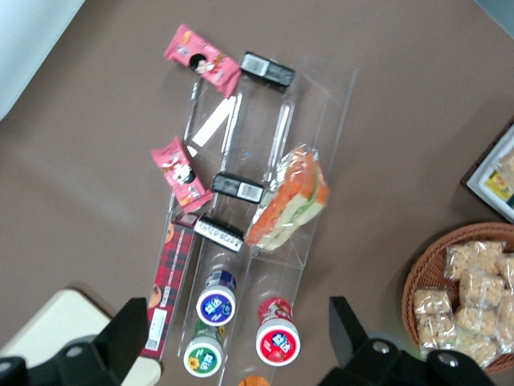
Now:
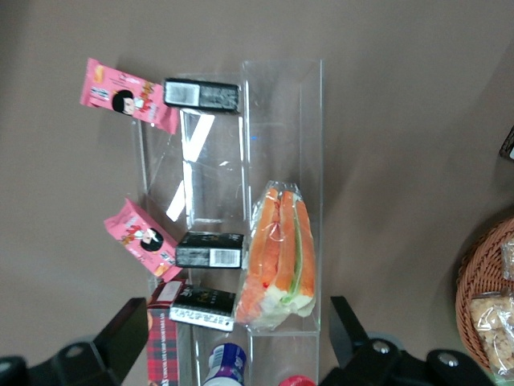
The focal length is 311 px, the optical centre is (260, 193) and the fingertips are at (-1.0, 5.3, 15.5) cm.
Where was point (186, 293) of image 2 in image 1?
[209, 216]
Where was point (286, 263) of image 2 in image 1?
[307, 185]
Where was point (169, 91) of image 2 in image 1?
[246, 60]
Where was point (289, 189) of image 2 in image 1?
[311, 151]
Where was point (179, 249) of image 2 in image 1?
[217, 177]
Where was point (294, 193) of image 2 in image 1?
[314, 155]
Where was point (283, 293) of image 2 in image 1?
[303, 201]
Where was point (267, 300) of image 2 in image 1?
[287, 210]
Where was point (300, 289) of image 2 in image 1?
[316, 199]
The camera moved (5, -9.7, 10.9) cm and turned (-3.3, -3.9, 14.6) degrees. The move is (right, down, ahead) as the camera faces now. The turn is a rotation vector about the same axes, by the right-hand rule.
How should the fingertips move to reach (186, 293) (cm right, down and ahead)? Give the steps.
In image 1: (209, 216)
Lens distortion: small
Corrected for the turn = (209, 216) rotated by (3.3, 3.9, -14.6) degrees = (236, 207)
Parallax in y = 207 - 293 = -86 px
Pixels from centre = 207 - 193 = 14 px
Depth = (focal length * move down - pixels from centre * move ahead) / parallax = (311 * (-9.7) - 14 * 10.9) / (-86) = (-3016.7 - 152.6) / (-86) = -3169.3 / (-86) = 36.9 cm
Right of the camera = (x - centre x) * depth / focal length = (186 - 260) * 36.9 / 311 = -8.8 cm
Down from the camera = (y - centre y) * depth / focal length = (293 - 193) * 36.9 / 311 = 11.9 cm
Offset = (right, down, depth) - fingertips = (-8.8, 11.9, 36.9) - (-1.0, 5.3, 15.5) = (-7.8, 6.6, 21.4) cm
Between the fingers? no
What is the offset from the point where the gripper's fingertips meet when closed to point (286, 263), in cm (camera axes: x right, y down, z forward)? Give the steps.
In image 1: (307, 185)
Lens distortion: small
Corrected for the turn = (307, 185) rotated by (3.3, 3.9, -14.6) degrees = (323, 152)
Parallax in y = 152 - 263 = -111 px
Pixels from centre = 152 - 193 = -41 px
Depth = (focal length * move down - pixels from centre * move ahead) / parallax = (311 * (-9.7) - (-41) * 10.9) / (-111) = (-3016.7 - (-446.9)) / (-111) = -2569.8 / (-111) = 23.2 cm
Right of the camera = (x - centre x) * depth / focal length = (286 - 260) * 23.2 / 311 = 1.9 cm
Down from the camera = (y - centre y) * depth / focal length = (263 - 193) * 23.2 / 311 = 5.2 cm
Offset = (right, down, depth) - fingertips = (1.9, 5.2, 23.2) - (-1.0, 5.3, 15.5) = (2.9, -0.1, 7.7) cm
Between the fingers? no
